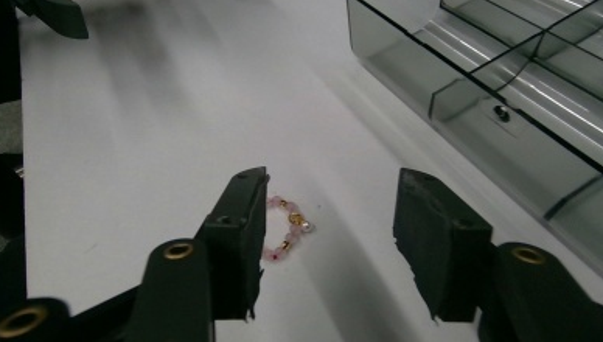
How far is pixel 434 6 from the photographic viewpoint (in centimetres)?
18.8

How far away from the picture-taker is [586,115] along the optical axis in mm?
147

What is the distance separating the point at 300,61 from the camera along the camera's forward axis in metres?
0.204

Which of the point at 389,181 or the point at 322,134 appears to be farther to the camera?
the point at 322,134

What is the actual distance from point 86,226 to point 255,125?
0.099 meters

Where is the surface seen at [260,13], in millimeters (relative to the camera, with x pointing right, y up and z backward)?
(-29, 113, -240)

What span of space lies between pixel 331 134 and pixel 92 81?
0.584ft

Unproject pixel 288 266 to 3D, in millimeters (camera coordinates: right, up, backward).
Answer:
(-5, -39, -138)

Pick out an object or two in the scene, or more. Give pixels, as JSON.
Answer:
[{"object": "bead ring", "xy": [289, 223]}]

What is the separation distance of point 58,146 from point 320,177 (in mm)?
164

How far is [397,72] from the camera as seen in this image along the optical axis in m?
0.157

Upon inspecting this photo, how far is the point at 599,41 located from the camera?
0.550ft

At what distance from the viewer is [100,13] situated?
0.282 m

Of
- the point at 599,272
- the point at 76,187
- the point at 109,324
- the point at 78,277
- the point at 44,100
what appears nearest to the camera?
the point at 109,324

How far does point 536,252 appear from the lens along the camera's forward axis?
67mm

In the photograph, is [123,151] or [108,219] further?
[123,151]

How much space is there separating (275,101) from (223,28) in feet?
0.292

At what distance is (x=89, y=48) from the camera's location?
0.839 ft
